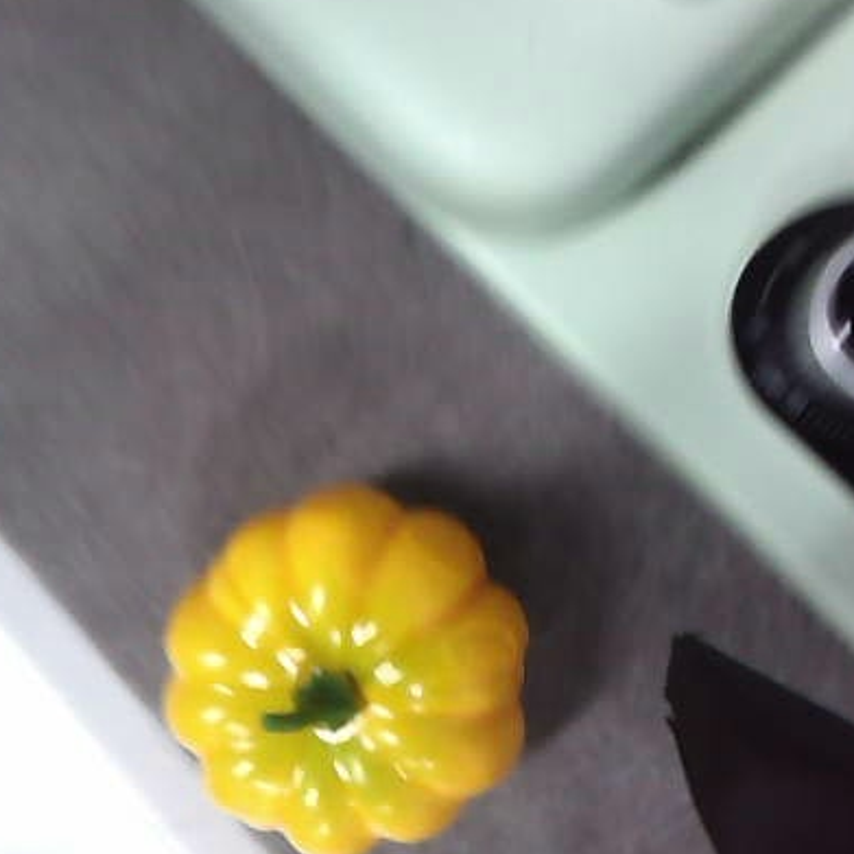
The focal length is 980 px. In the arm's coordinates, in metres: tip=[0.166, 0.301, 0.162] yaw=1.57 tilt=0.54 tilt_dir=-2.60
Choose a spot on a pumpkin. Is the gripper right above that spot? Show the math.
Pumpkin: at (348, 669)
Going straight down, the gripper lands at: (429, 609)
Gap right in the picture ≈ -0.017 m
Gap up in the picture ≈ -0.014 m
Picture right, in the arm's axes = (cos(yaw), sin(yaw)) = (cos(1.57), sin(1.57)) = (0.001, 1.000)
Picture up, in the arm's axes = (-sin(yaw), cos(yaw)) = (-1.000, 0.001)
Move = gap right × picture right + gap up × picture up = -0.017 × (0.001, 1.000) + (-0.014) × (-1.000, 0.001) = (0.014, -0.017) m
Goal = tip + move = (0.166, 0.301) + (0.014, -0.017) = (0.180, 0.284) m
Length of the move = √(0.014² + (-0.017)²) = 0.022 m
Lined up (within 0.02 m)? 0.022 ≥ 0.02, so no
